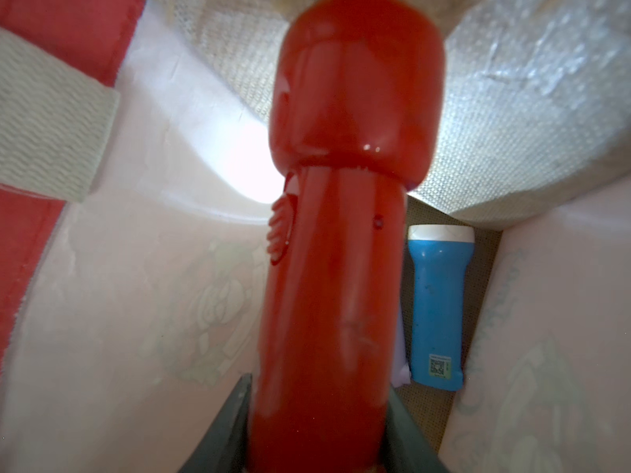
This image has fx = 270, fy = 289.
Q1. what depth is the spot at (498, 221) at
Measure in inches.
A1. Approximately 7.2 in.

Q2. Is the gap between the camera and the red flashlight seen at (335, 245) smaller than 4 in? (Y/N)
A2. Y.

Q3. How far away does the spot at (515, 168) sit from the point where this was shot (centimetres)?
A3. It's about 12.0 cm away.

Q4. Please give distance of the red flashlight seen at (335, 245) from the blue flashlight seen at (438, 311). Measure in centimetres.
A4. Roughly 17.6 cm.

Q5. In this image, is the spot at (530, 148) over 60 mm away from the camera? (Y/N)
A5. Y.

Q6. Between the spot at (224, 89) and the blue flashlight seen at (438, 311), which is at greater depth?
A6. The blue flashlight seen at (438, 311) is further away.

